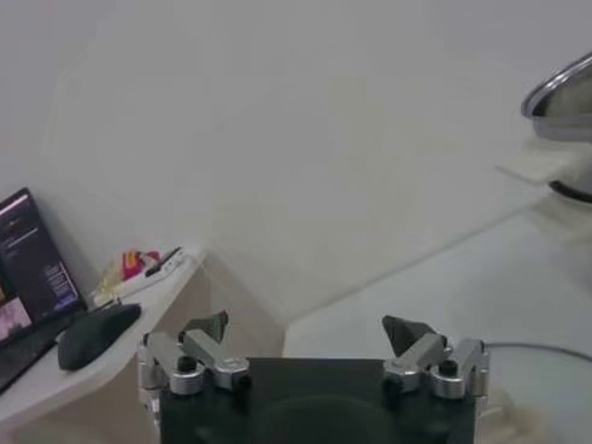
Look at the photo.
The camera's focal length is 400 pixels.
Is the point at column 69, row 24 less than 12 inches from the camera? No
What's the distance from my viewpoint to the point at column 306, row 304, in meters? It's about 0.730 meters away.
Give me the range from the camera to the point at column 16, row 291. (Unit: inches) 28.9 inches, roughly.
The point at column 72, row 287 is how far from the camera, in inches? Roughly 28.3 inches from the viewpoint.
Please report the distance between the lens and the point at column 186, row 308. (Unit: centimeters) 74.5 centimeters or so.
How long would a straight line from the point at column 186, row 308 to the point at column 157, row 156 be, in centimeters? Best guess: 28.5 centimeters.
